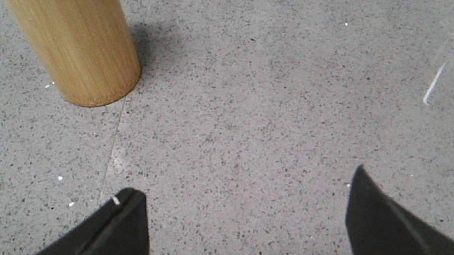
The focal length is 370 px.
1. How far is the bamboo holder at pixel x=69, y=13 from where the fingertips are?
1: 22.2 cm
2: 14.0 cm
3: 35.2 cm
1
